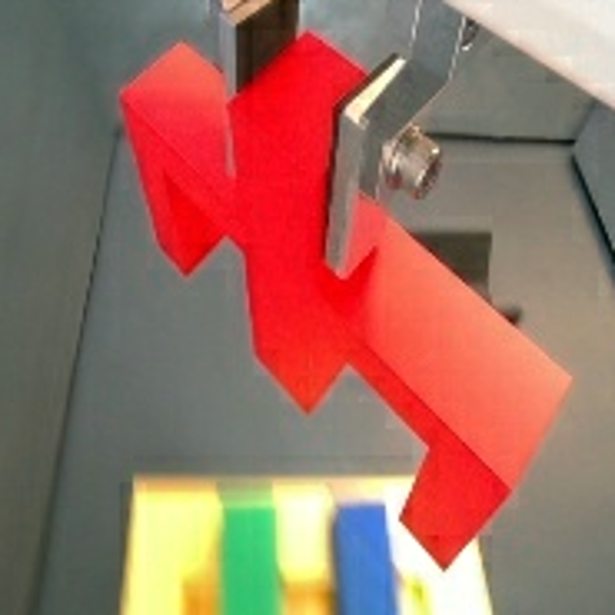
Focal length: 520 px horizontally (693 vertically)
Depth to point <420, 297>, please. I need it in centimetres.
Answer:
About 15.7 cm from the camera.
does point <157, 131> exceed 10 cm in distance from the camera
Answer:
Yes.
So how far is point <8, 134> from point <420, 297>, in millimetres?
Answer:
Roughly 441 mm.
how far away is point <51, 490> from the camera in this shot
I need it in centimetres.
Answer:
Its depth is about 39.4 cm.
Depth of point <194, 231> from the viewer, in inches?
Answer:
It's roughly 9.2 in from the lens.
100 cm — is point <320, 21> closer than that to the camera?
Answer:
Yes.
